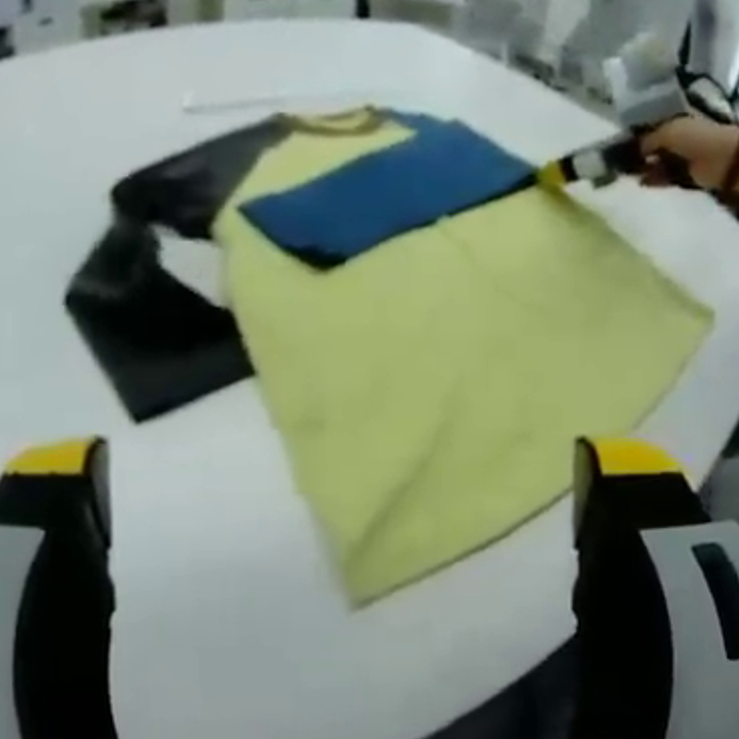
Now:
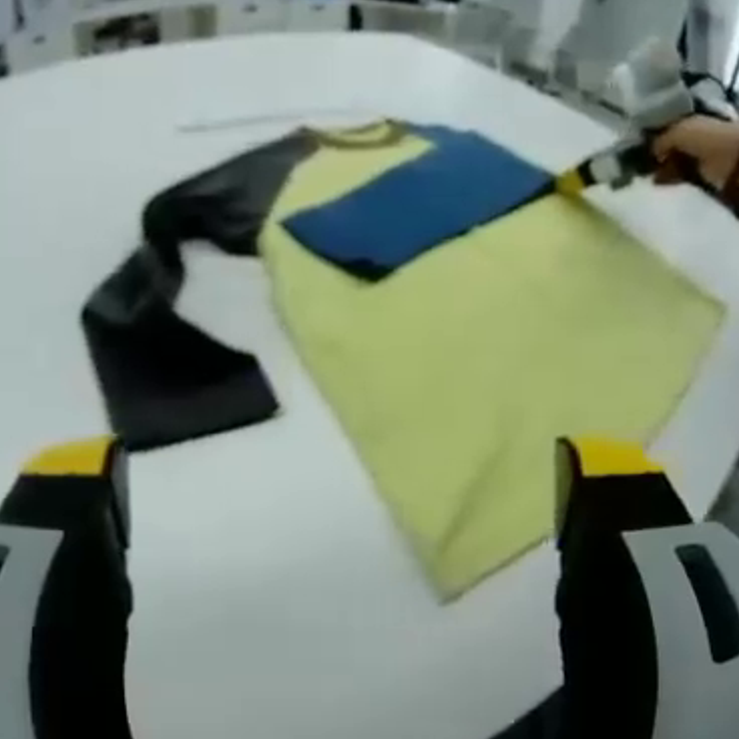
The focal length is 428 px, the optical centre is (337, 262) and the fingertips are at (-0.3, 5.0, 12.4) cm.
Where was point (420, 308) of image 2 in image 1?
[374, 298]
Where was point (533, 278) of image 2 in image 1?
[503, 271]
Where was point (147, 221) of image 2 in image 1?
[117, 203]
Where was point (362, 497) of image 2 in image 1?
[284, 492]
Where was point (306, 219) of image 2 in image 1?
[264, 205]
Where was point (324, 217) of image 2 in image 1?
[282, 204]
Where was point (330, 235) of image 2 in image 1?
[285, 222]
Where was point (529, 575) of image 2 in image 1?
[462, 582]
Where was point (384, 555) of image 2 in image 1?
[301, 555]
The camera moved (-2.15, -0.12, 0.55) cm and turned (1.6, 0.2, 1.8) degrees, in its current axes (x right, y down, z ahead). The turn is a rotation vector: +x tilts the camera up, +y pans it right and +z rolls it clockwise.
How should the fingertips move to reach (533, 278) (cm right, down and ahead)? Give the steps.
Same point in image 1: (503, 271)
Lens distortion: too large to triangulate
Depth by eye ≈ 30.0 cm
Right of the camera ≈ 14.8 cm
Down from the camera ≈ 1.2 cm
From the fingertips = (right, down, depth) − fingertips = (14.8, 1.2, 30.0) − (-0.3, 5.0, 12.4) = (15.1, -3.8, 17.6) cm
Between the fingers? no
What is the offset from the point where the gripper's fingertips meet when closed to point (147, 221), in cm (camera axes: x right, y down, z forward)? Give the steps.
Same point in image 1: (117, 203)
Lens distortion: too large to triangulate
Depth by eye ≈ 29.3 cm
Right of the camera ≈ -14.0 cm
Down from the camera ≈ -3.0 cm
From the fingertips = (right, down, depth) − fingertips = (-14.0, -3.0, 29.3) − (-0.3, 5.0, 12.4) = (-13.7, -8.0, 16.9) cm
Between the fingers? no
